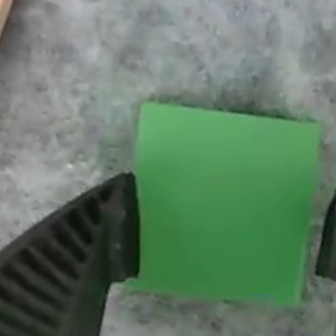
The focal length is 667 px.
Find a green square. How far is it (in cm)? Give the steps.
Pixel: (223, 202)
Edges: (204, 298), (228, 112)
Apparent span = √((228 − 204)² + (298 − 112)²) = 188 px
Actual span ≈ 3.7 cm
Depth = focal length × actual span ÷ apparent span = 667 × 3.7 ÷ 188 = 13.1 cm
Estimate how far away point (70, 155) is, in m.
0.140
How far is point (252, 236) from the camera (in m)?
0.132
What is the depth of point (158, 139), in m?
0.131
